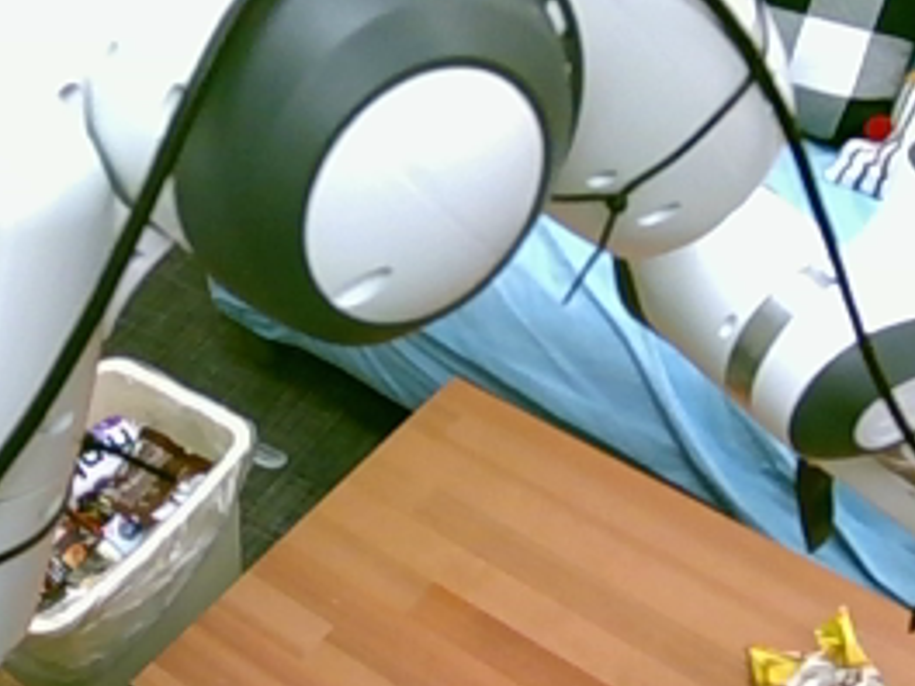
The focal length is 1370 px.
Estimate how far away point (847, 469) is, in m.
0.836
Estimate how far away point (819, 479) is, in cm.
88.0
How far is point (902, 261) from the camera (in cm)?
64.0
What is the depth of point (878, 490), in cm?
82.0
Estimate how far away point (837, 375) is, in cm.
63.6
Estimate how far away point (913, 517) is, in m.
0.804
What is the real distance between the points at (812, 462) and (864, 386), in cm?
25.1
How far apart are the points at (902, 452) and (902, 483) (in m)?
0.056
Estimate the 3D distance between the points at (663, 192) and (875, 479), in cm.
41.0
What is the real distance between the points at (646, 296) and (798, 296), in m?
0.090
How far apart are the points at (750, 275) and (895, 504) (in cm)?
22.5
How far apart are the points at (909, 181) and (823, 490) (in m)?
0.283
